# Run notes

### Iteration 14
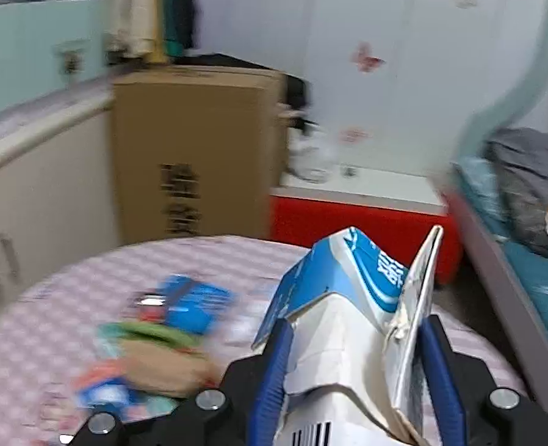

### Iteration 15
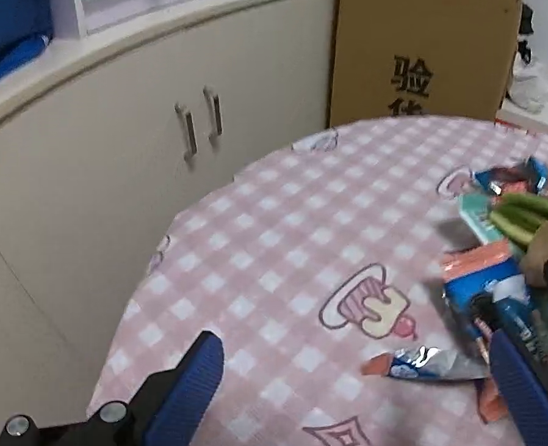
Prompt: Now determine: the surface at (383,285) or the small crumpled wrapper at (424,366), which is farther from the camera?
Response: surface at (383,285)

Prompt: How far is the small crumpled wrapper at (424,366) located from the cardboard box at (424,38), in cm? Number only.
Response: 83.6

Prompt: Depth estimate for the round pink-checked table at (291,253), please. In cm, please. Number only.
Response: 23.5

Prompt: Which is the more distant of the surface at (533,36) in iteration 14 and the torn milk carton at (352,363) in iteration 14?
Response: surface at (533,36) in iteration 14

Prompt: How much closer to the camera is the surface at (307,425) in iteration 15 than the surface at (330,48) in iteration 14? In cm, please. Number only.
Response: 129.2

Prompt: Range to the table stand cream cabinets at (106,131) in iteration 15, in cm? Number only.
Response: 47.1

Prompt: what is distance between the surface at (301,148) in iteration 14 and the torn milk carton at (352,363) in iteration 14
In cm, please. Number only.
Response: 137.1

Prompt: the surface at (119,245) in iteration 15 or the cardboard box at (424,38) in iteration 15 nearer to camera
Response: surface at (119,245) in iteration 15

